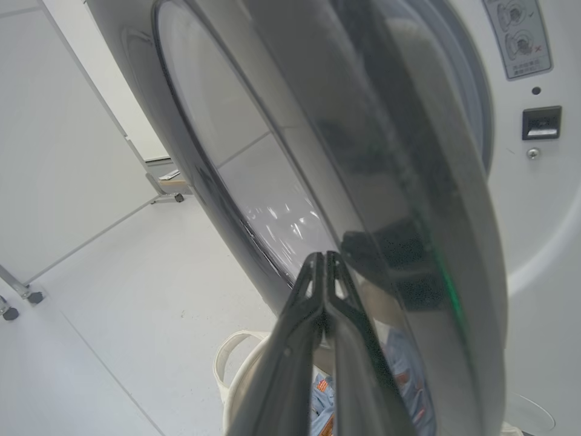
[request] Who's farther from the camera here, the spot at pixel (5, 192) or the spot at pixel (226, 304)?
1) the spot at pixel (226, 304)
2) the spot at pixel (5, 192)
[reply] 2)
[request] distance camera the spot at pixel (574, 276)
1) 0.20 meters
2) 0.33 meters
[reply] 1)
[request] Judging from the image, how far is the spot at pixel (5, 192) from the spot at pixel (574, 276)?
1) 4.80 meters
2) 2.29 meters
3) 3.32 meters
[reply] 2)
[request] Estimate the camera's range to the spot at pixel (113, 180).
1) 1.32 meters
2) 2.08 meters
[reply] 2)
[request] Report the depth difference of the spot at pixel (144, 163) with respect to the spot at pixel (48, 254).
1) 0.31 meters
2) 0.63 meters
[reply] 1)
[request] Looking at this photo, what's the depth of the spot at pixel (538, 324)?
1) 0.06 meters
2) 0.12 meters
3) 0.24 meters
[reply] 3)
[request] Determine the distance from the spot at pixel (144, 163) to the spot at pixel (226, 304).
1) 1.57 meters
2) 0.82 meters
3) 0.22 meters
4) 0.43 meters
[reply] 1)
